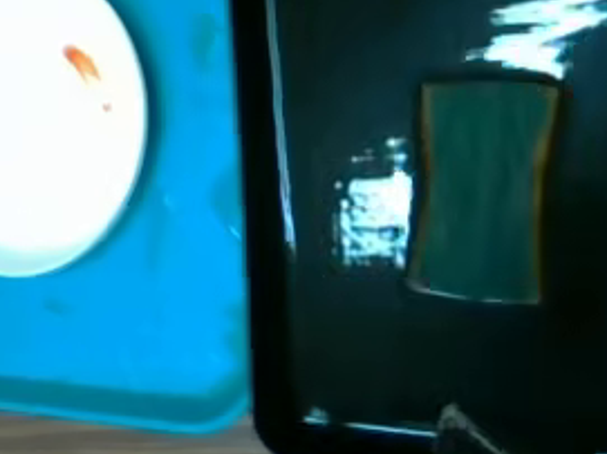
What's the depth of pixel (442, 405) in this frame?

368 millimeters

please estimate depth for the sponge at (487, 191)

330 millimeters

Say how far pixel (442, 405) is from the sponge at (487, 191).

108 millimeters

